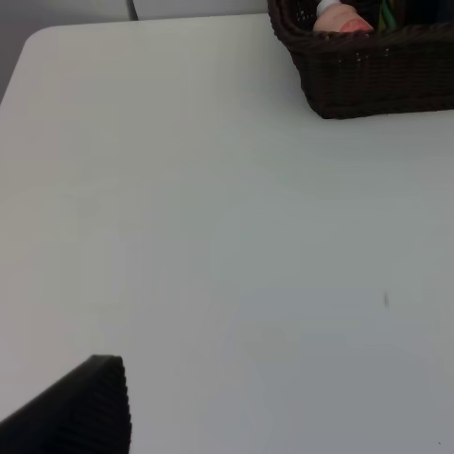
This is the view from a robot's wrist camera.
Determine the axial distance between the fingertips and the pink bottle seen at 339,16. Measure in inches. 16.6 in from the fingertips.
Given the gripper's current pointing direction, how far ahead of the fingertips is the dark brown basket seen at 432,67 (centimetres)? About 37.5 cm.
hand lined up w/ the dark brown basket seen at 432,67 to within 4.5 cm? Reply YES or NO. NO.
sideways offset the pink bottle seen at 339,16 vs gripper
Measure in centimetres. It comes to 2.7 cm to the right.
